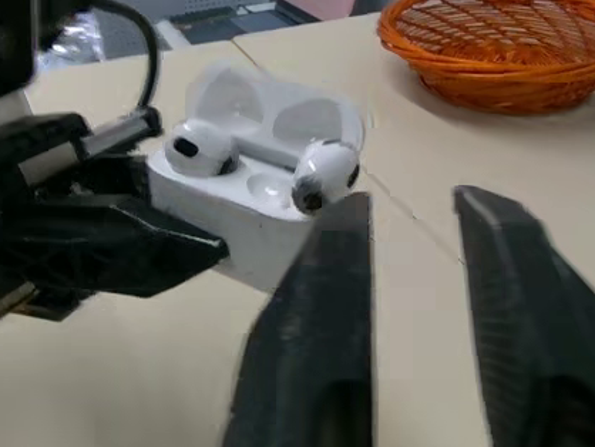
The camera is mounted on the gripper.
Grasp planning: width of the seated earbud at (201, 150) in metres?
0.020m.

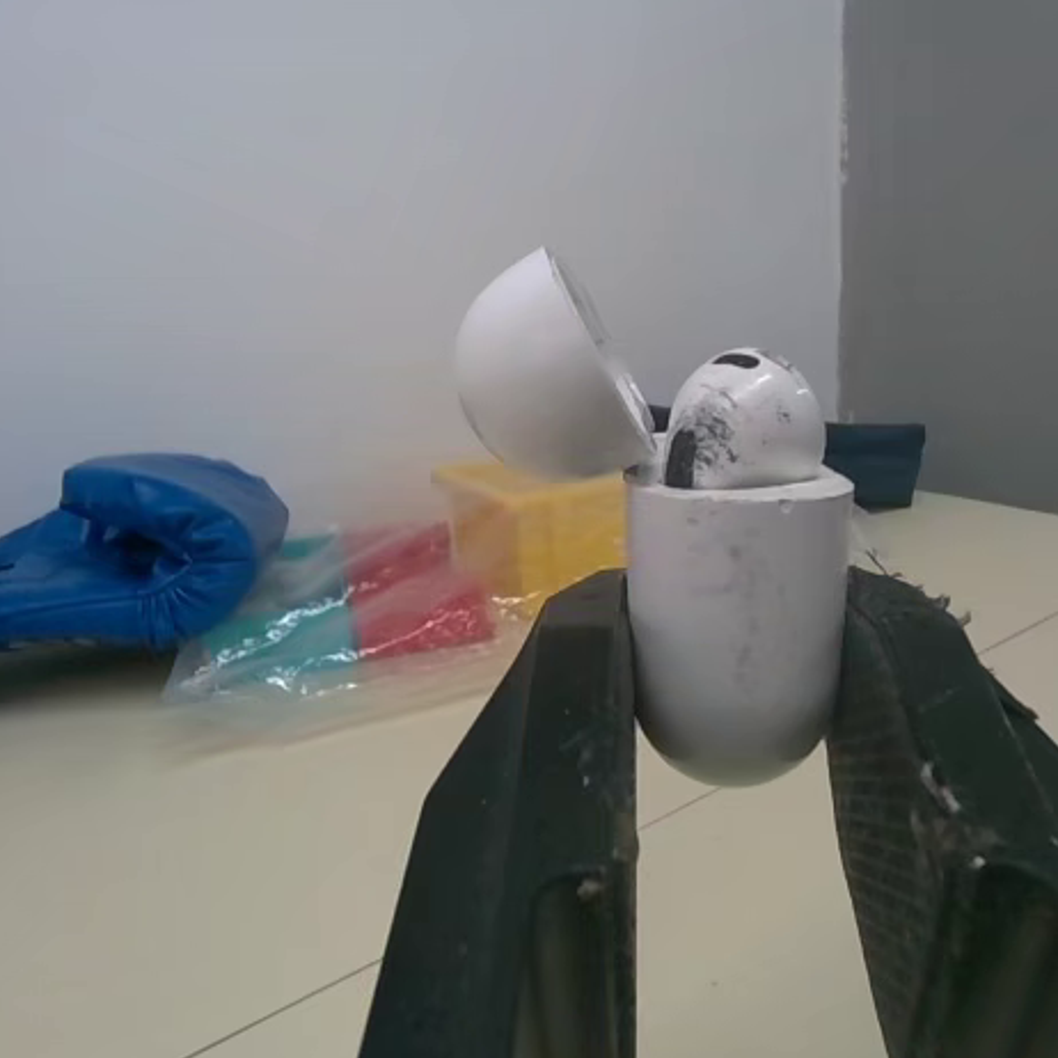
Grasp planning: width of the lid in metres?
0.014m.

